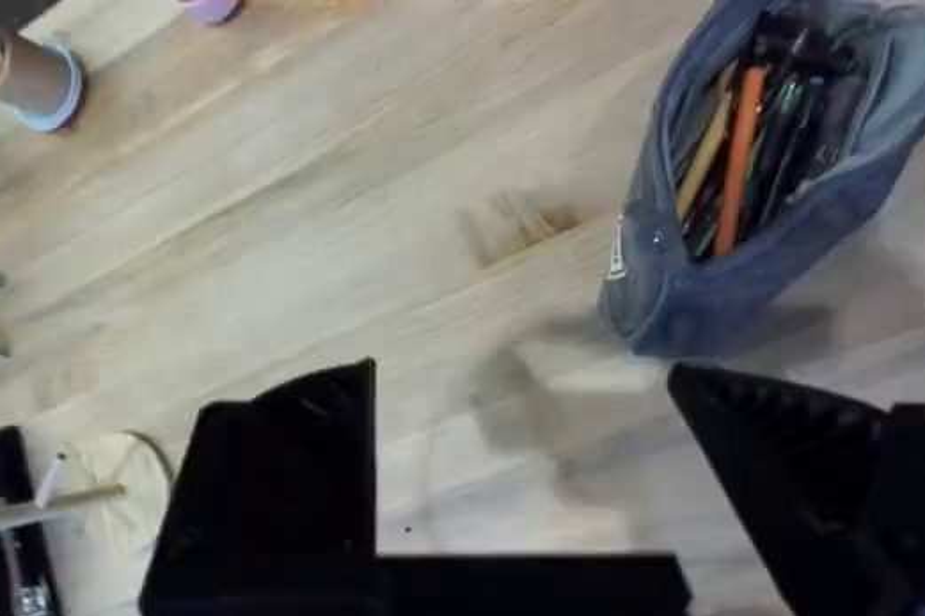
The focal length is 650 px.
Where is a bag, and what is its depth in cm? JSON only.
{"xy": [757, 180], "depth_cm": 37.0}
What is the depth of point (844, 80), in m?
0.361
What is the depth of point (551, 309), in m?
0.444
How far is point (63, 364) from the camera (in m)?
0.595
